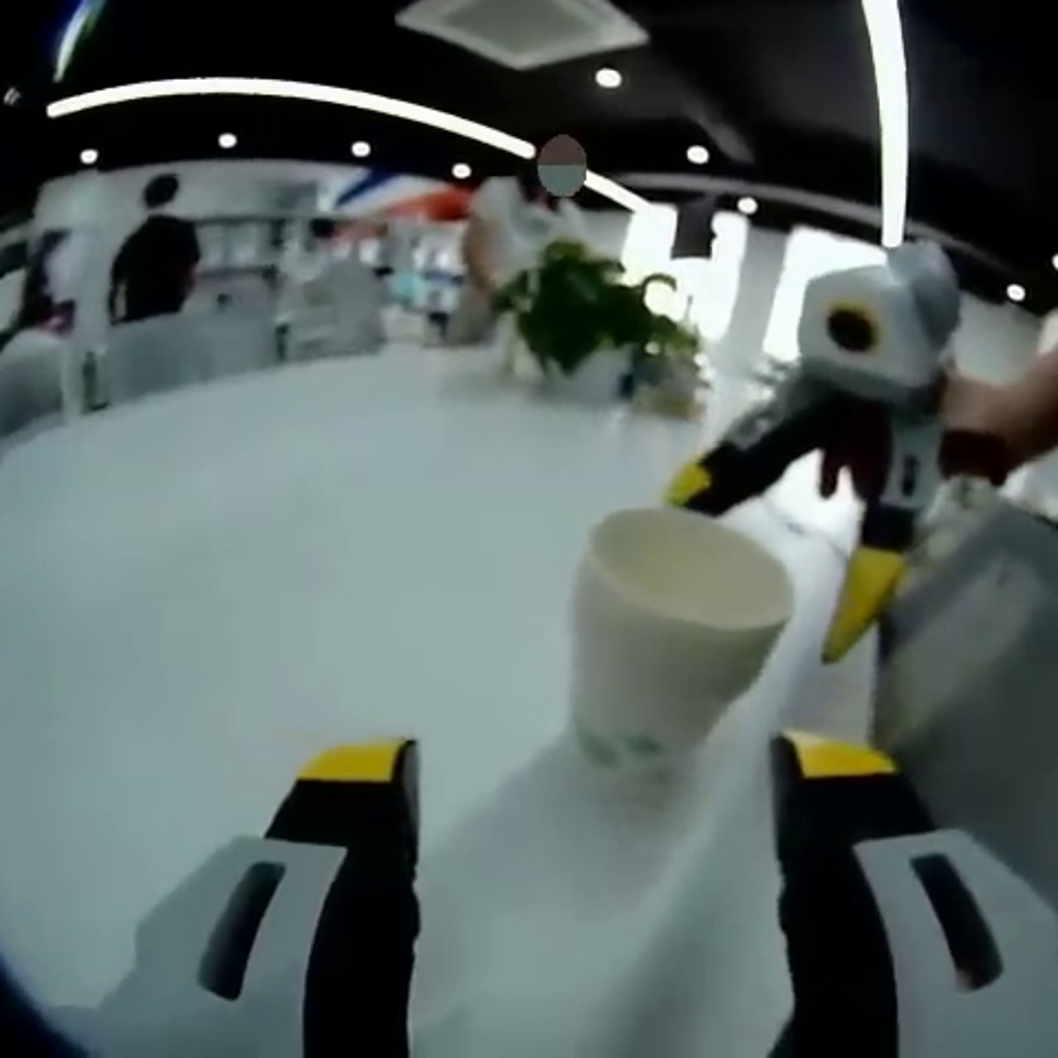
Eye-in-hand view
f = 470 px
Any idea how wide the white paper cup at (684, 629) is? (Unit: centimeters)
About 6.4 centimeters.

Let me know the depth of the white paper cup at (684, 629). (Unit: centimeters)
About 12.8 centimeters.

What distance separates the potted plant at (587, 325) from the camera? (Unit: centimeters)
It's roughly 76.8 centimeters from the lens.

